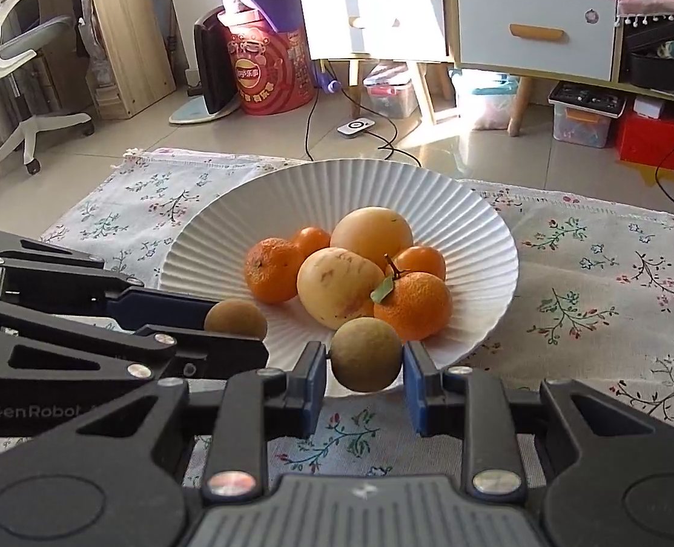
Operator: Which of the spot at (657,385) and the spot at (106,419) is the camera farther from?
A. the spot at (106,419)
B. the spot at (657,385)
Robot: B
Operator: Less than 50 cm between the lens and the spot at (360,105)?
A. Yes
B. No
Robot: B
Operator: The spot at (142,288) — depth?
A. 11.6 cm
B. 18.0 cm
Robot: B
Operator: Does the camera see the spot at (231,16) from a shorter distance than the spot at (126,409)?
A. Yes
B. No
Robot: B
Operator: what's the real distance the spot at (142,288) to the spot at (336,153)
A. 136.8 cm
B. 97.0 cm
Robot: B
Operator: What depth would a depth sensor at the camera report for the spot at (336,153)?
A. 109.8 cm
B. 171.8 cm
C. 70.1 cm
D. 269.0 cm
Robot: A
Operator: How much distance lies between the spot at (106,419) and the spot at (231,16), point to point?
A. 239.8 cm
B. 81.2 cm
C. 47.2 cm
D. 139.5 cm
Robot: D
